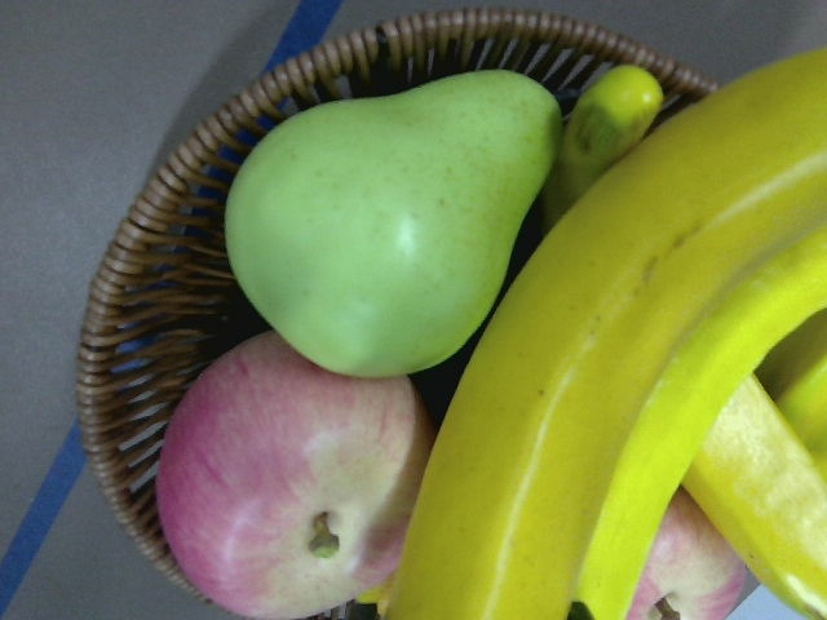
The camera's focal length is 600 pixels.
Does the green pear span less than 3 centimeters in width?
[A] No
[B] Yes
-> [A] No
If the robot picked up the wicker basket at pixel column 168, row 309, would it need to carry it left or right to reach the banana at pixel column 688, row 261?
[A] left
[B] right
-> [B] right
When the banana is moved to the green pear, does it go right or left in the photo?
[A] left
[B] right
-> [A] left
Using the banana as the baseline, is the wicker basket at pixel column 168, row 309 farther from the camera or closer to it?
[A] farther
[B] closer
-> [A] farther
Which vertical direction in the frame gets the wicker basket at pixel column 168, row 309 over to the green pear?
[A] up
[B] down
-> [A] up
